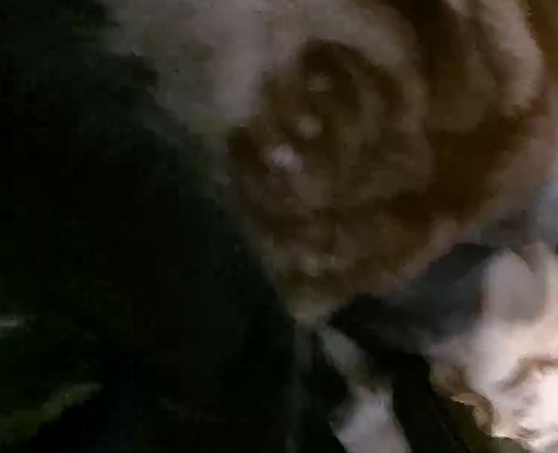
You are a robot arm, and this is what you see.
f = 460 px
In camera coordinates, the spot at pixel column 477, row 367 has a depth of 0.13m.
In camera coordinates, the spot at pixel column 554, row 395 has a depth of 0.15m.
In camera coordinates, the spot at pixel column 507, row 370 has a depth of 0.13m.
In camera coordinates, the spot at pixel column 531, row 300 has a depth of 0.12m.
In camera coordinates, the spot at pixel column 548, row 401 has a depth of 0.15m.
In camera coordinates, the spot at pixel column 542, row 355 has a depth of 0.13m.
